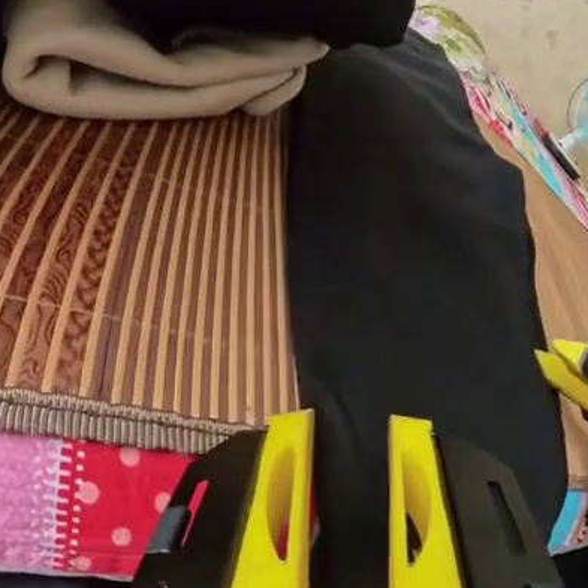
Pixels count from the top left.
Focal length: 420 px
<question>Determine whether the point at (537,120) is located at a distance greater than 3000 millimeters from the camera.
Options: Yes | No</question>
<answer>No</answer>
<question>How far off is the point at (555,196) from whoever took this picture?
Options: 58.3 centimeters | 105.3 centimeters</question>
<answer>105.3 centimeters</answer>
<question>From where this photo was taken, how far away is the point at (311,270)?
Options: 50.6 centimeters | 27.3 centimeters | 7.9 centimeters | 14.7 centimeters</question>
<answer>27.3 centimeters</answer>
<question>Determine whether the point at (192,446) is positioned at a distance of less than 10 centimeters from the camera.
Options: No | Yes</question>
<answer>No</answer>
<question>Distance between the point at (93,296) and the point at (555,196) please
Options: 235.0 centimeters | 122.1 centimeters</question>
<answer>122.1 centimeters</answer>
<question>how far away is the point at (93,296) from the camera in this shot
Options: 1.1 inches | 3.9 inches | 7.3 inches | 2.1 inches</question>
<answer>7.3 inches</answer>
